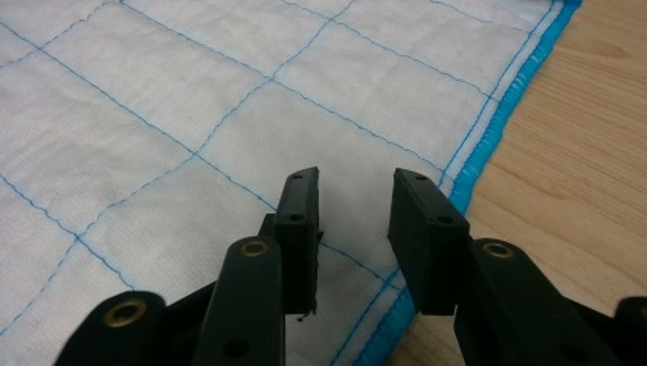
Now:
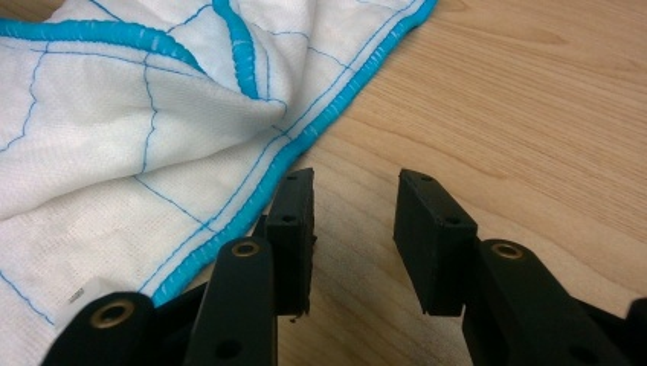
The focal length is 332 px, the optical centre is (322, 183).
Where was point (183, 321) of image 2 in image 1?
on the gripper
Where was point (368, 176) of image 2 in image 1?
hidden
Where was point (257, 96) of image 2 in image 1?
moved
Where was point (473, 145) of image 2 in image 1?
[531, 162]
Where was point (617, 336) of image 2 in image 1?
on the gripper
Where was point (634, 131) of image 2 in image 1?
out of view
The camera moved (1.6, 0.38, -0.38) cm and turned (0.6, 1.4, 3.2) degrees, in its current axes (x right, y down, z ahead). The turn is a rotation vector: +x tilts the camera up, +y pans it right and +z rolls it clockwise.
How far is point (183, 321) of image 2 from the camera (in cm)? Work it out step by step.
In image 1: it moves with the camera, so can't triangulate
Estimated depth ~ 6.4 cm
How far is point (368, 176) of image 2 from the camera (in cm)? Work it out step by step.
In image 1: hidden, so can't triangulate
Estimated depth ~ 12.4 cm
